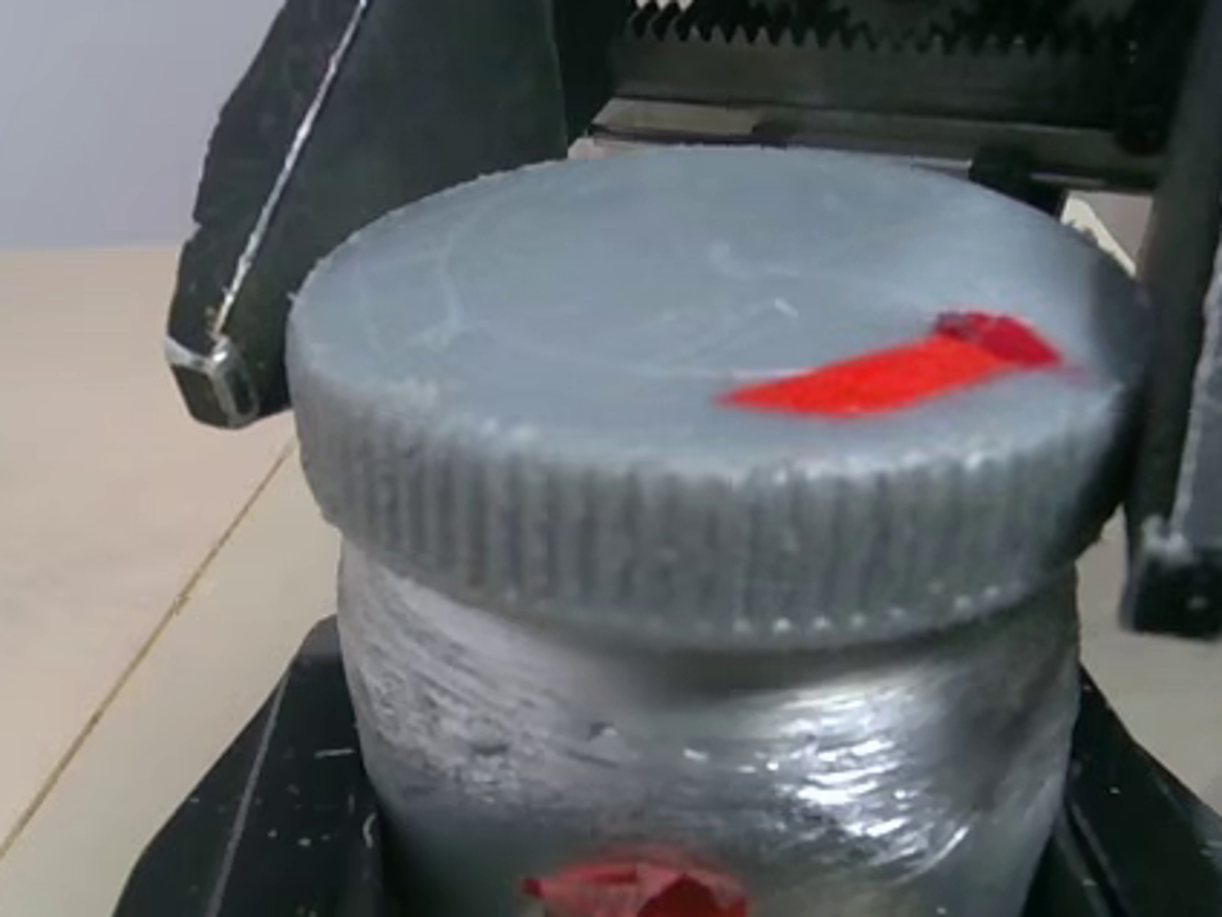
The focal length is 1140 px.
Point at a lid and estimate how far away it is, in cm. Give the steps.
Location: (681, 393)
Endpoints: (295, 396), (1131, 396)
Apparent size = 1131 - 295 = 836 px
Real size ≈ 4.1 cm
Depth = focal length * real size / apparent size = 1140 * 4.1 / 836 = 5.6 cm
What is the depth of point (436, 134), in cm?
7.9
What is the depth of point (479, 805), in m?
0.060
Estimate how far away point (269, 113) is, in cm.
6.8
